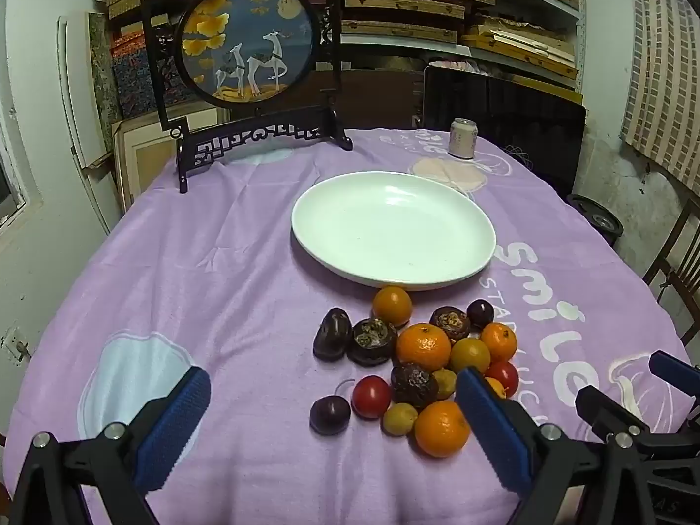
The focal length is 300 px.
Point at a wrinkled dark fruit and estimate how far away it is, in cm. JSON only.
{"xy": [332, 337], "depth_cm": 24.0}
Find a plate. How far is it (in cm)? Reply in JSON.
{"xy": [379, 228], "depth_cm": 39.1}
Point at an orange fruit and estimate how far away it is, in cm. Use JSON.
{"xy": [442, 430], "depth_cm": 17.3}
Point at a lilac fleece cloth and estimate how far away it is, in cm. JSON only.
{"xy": [204, 277], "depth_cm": 33.1}
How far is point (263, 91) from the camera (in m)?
0.538
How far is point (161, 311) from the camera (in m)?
0.289
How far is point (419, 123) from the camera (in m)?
1.225
